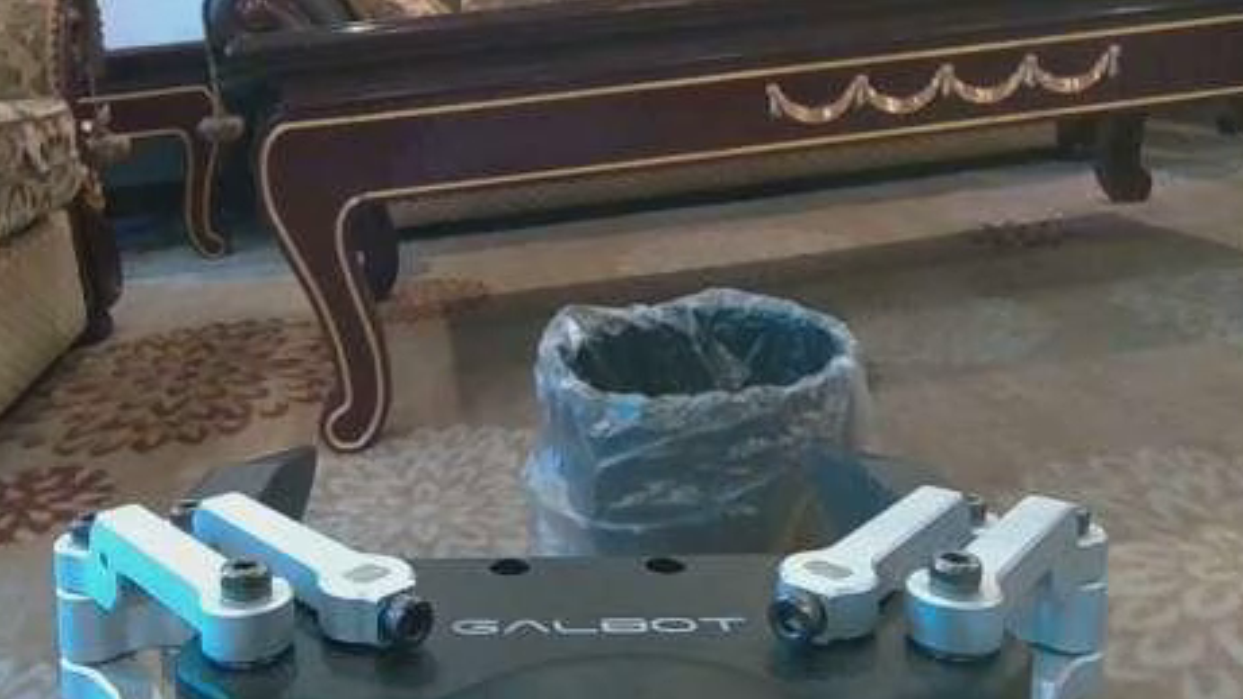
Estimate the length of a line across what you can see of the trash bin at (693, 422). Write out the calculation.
True span ≈ 21.1 cm
Edges: (543, 422), (861, 422)
Span in the image = 861 − 543 = 318 px
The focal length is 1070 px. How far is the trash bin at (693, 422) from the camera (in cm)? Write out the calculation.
Distance from the camera = focal length × true span / span in the image = 1070 × 21.1 / 318 = 71.0 cm
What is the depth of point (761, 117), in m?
1.29
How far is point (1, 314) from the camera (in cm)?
145.9
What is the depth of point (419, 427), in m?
1.37
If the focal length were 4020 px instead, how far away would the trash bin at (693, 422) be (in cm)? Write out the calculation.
Distance from the camera = focal length × true span / span in the image = 4020 × 21.1 / 318 = 266.7 cm
